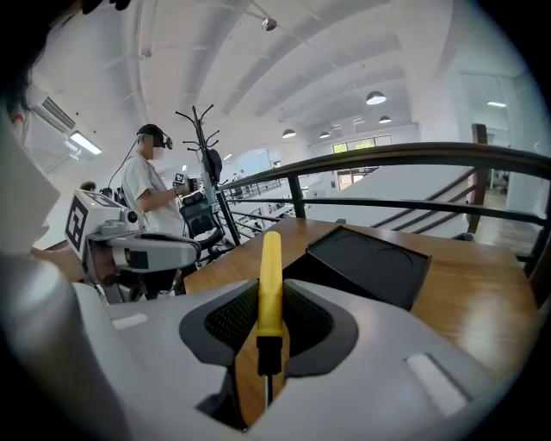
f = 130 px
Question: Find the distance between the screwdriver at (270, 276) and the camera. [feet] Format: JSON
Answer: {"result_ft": 0.3}

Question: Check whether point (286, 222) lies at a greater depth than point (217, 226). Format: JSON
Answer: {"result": false}

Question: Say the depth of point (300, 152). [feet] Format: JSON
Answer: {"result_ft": 17.9}

